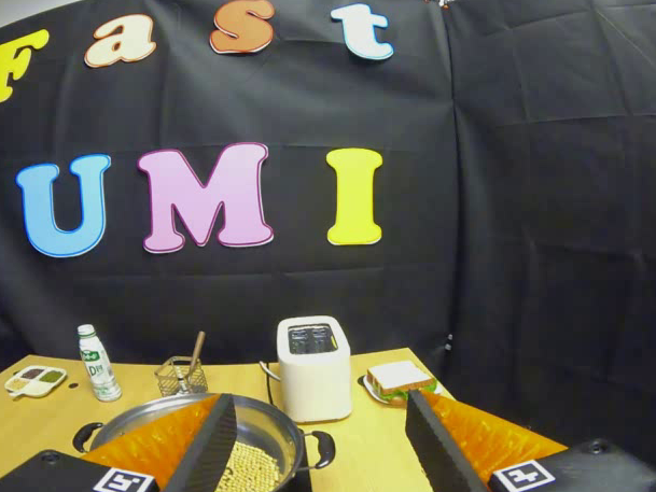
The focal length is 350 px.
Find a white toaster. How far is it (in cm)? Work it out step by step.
Position in the image: (312, 368)
Opposite edges: (278, 372), (352, 366)
Size in the image = sqrt((352 - 278)^2 + (372 - 366)^2) = 74 px
Physical size: about 12.3 cm
Depth = focal length * physical size / size in the image = 350 * 12.3 / 74 = 58.2 cm
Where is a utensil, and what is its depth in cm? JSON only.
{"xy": [199, 341], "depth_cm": 69.6}
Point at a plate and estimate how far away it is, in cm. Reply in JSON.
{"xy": [370, 391], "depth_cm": 63.6}
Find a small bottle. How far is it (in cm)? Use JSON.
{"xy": [96, 364], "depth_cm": 59.4}
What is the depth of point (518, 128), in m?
0.82
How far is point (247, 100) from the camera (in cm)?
91.5
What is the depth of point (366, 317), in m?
1.04
